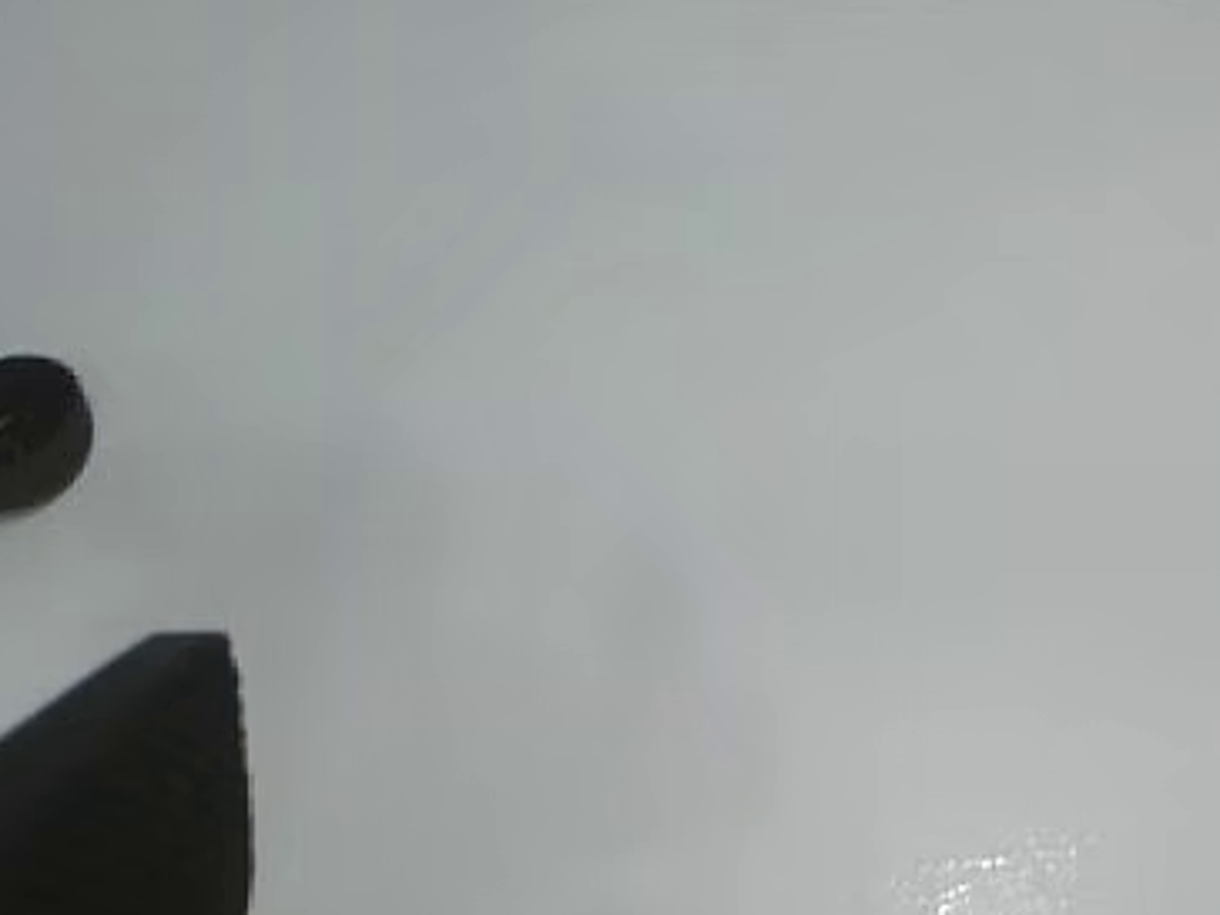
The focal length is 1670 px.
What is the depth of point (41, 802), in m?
0.092
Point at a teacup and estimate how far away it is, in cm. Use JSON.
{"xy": [1, 434], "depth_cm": 53.3}
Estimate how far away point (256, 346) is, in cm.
58.1
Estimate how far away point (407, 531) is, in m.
0.524
